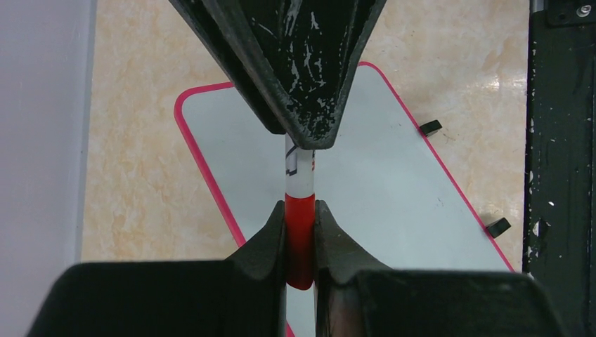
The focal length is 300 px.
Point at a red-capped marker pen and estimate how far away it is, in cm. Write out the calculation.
Pixel: (299, 157)
Edge pixels: (284, 212), (314, 212)
Apparent size = 314 − 284 = 30 px
True size ≈ 1.0 cm
Distance = focal length × true size / apparent size = 300 × 1.0 / 30 = 10.0 cm
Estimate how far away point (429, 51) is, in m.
0.414
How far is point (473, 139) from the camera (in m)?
0.396
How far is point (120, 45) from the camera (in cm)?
54.4
